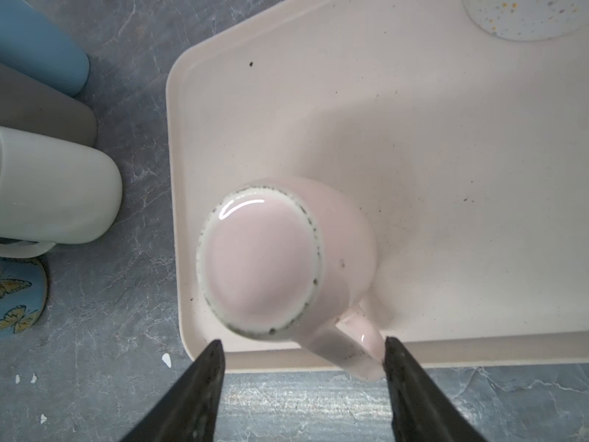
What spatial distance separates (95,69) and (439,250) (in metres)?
0.42

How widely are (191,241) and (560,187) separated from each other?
266mm

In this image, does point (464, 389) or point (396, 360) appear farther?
point (464, 389)

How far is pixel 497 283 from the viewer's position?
0.15 metres

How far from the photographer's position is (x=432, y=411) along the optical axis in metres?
0.06

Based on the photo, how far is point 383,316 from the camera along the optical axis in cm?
16.9

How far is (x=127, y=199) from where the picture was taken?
0.27 meters

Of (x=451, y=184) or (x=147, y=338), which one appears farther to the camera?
(x=147, y=338)

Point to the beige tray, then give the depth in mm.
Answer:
(477, 153), 156 mm

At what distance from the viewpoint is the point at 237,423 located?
0.20 metres

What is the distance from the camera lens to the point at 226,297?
9.3cm

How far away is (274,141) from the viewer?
209mm

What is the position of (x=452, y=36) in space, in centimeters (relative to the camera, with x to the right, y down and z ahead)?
(11.0, -12.1, 16.6)

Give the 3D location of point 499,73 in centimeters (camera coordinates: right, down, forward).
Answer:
(13.4, -9.1, 15.5)

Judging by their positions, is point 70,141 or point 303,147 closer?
point 303,147

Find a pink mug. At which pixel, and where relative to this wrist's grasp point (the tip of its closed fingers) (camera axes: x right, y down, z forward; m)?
[262,259], offset (-0.013, -0.035, -0.007)

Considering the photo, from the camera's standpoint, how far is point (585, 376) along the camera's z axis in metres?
0.13

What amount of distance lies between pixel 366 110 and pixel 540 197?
120 mm

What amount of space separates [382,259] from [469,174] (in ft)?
0.25
